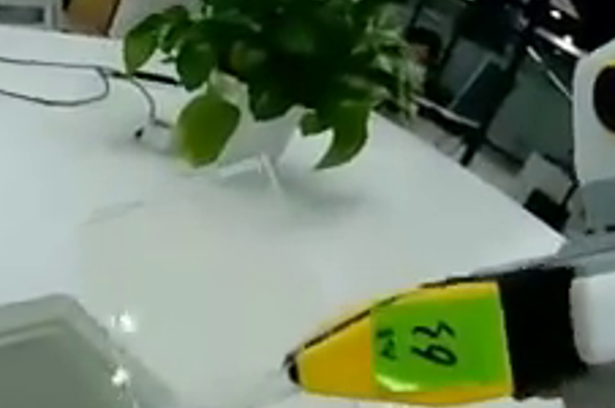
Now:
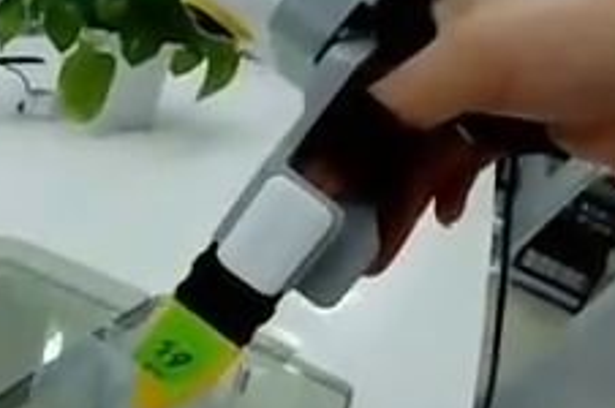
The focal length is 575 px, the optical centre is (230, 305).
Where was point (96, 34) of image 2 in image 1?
[226, 80]
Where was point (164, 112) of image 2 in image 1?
[283, 171]
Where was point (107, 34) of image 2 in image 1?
[237, 82]
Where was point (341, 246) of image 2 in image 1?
moved
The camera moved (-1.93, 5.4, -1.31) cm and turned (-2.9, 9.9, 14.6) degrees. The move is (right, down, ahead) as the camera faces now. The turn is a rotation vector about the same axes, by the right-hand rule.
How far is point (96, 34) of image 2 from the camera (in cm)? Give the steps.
Same point in image 1: (226, 80)
Lens distortion: too large to triangulate
Estimated depth ≈ 61.1 cm
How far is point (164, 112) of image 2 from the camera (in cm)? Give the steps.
Same point in image 1: (283, 171)
Lens distortion: too large to triangulate
Estimated depth ≈ 85.7 cm
